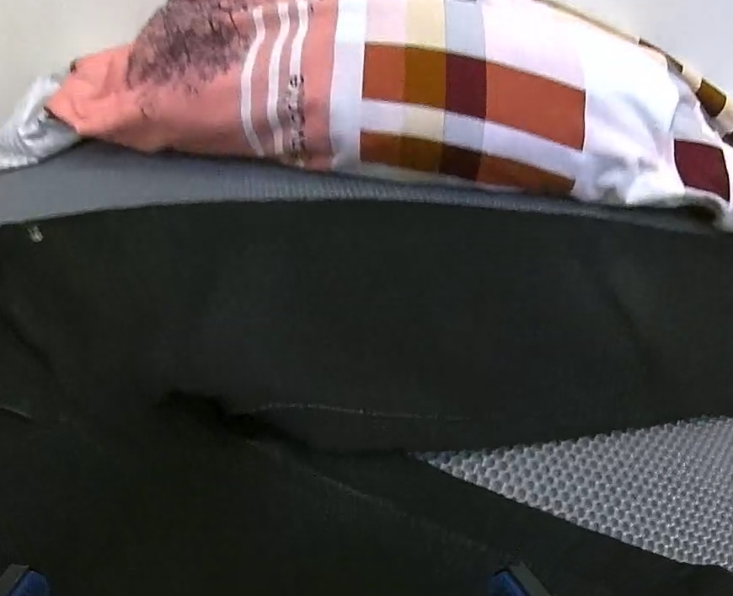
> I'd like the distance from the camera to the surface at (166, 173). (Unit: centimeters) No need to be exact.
45 centimetres.
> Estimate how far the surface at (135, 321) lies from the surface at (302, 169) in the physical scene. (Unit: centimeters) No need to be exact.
22 centimetres.
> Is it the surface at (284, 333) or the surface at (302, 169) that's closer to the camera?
The surface at (284, 333).
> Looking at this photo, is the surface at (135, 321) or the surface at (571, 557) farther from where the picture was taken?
The surface at (135, 321).
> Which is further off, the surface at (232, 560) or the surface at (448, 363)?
The surface at (448, 363).
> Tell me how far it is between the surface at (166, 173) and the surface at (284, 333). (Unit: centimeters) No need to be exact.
26 centimetres.
